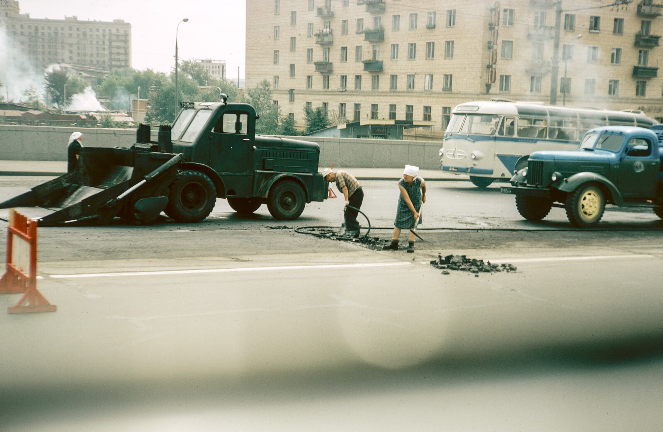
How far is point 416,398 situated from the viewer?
470 centimetres

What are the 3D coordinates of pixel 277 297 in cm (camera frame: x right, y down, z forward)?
(-60, 90, 734)

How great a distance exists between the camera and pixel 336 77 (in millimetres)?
77812

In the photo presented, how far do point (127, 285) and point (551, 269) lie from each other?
587 cm

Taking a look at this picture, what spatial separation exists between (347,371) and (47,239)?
683 centimetres

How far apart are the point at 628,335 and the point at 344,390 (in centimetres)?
327

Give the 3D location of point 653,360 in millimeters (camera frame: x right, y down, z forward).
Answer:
(2824, 1268, 5801)

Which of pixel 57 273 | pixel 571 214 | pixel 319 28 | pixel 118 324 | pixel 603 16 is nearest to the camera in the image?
pixel 118 324

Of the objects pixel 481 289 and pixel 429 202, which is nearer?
pixel 481 289

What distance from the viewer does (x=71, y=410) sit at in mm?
4277

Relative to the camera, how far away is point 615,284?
8.66 metres

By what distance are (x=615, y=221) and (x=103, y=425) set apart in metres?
15.1

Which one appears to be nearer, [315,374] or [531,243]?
[315,374]

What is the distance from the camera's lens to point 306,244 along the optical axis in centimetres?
1101

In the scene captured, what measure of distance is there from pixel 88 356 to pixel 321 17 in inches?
3001

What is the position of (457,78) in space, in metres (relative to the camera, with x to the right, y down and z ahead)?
(12.45, -13.62, 65.31)

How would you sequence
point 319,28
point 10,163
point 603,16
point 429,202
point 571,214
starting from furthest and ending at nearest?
point 319,28
point 603,16
point 10,163
point 429,202
point 571,214

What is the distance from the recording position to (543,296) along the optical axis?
7.88 metres

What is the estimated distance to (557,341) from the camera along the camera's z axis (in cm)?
615

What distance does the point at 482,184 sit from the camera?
2611cm

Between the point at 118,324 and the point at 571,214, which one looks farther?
the point at 571,214

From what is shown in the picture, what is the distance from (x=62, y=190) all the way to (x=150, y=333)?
7615 mm

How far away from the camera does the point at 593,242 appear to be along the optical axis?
41.0 ft
